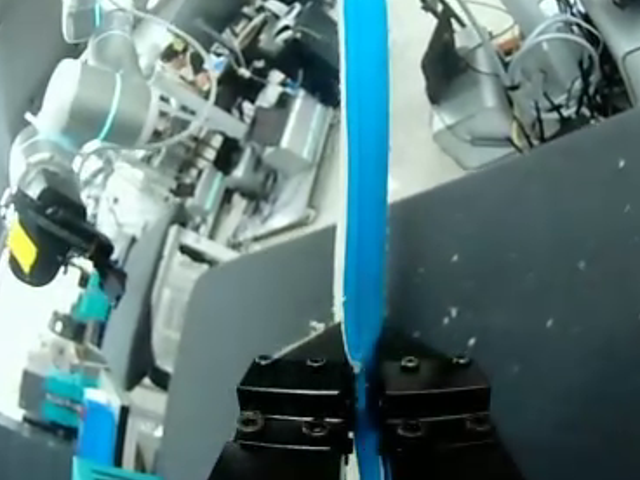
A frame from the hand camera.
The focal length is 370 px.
- closest between the surface at 550,106 and the insole at 360,220: The insole at 360,220
- direct distance the surface at 550,106–the insole at 360,220: 97.6 cm
- extra depth of the surface at 56,317 over the surface at 585,193: 341.3 cm
- closest between the surface at 197,218 and the surface at 258,280: The surface at 258,280
